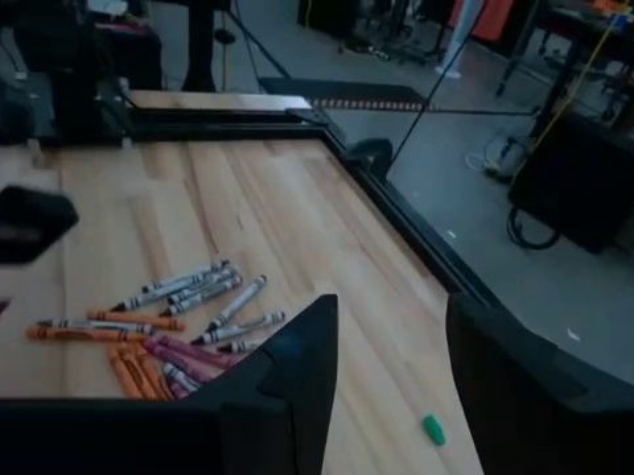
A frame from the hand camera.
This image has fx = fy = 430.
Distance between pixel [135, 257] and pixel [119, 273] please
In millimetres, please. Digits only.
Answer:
27
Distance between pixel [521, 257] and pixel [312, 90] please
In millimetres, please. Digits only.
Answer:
1881
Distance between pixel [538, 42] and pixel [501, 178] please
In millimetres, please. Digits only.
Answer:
2385
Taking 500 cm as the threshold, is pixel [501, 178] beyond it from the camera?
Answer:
no
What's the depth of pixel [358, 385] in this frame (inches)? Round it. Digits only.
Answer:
15
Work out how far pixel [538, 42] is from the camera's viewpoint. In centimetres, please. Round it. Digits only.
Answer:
414
